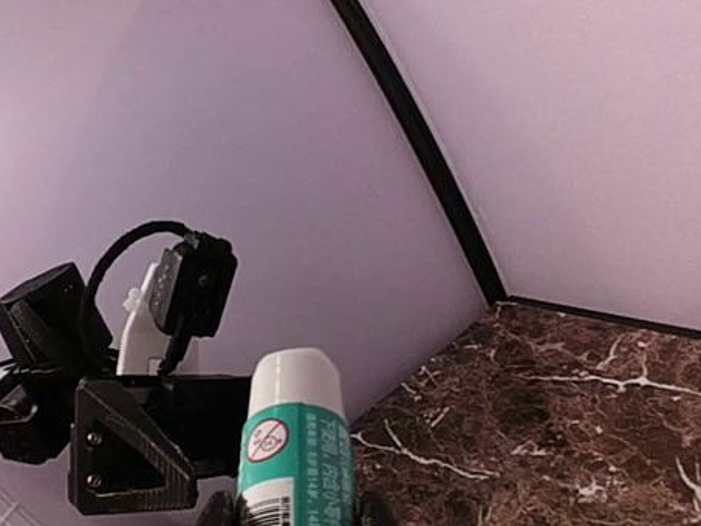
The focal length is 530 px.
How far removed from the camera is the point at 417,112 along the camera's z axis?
839 millimetres

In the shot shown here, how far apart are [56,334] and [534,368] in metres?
0.59

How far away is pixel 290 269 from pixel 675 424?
558 millimetres

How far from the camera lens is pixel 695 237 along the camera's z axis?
0.53 metres

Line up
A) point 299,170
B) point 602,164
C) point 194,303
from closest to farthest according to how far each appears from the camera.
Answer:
point 194,303
point 602,164
point 299,170

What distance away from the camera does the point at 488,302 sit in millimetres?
957

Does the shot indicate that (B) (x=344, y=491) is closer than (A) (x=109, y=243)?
Yes

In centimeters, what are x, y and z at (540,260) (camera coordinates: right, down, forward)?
(30.0, -0.2, 80.1)

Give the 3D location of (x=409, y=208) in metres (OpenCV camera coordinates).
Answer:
(0.097, -0.090, 0.871)

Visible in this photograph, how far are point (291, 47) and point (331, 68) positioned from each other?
73 millimetres

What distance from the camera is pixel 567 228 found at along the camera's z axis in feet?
2.33

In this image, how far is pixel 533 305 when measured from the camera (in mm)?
829

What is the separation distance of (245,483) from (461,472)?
56.0 cm

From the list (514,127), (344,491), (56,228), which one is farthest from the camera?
(514,127)

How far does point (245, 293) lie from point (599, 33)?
0.57 metres

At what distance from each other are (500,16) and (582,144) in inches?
7.28

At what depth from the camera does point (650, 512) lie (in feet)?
1.32

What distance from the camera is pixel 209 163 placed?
0.72 m

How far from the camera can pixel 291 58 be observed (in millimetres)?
764

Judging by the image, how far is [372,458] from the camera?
688 millimetres

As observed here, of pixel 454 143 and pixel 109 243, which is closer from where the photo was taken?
pixel 109 243

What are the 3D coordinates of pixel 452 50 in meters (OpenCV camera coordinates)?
(0.147, -0.293, 0.692)

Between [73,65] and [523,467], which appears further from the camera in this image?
[73,65]
